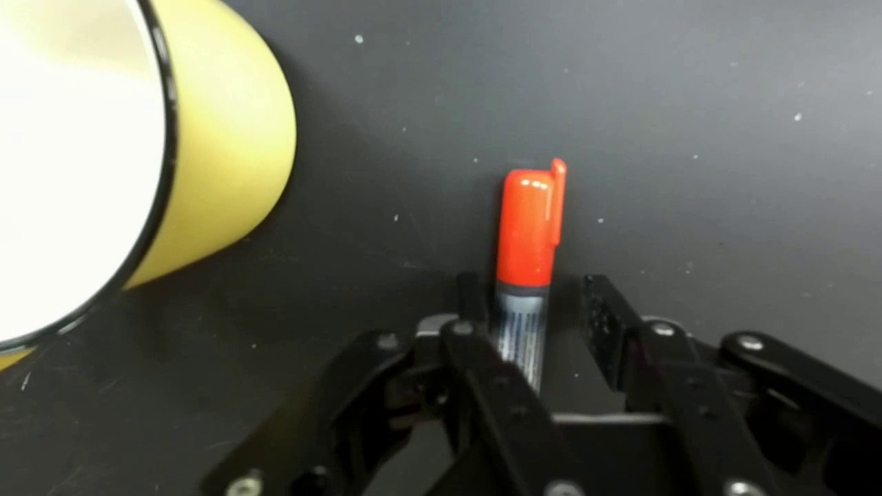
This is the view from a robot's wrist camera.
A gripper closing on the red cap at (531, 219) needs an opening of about 19 mm.
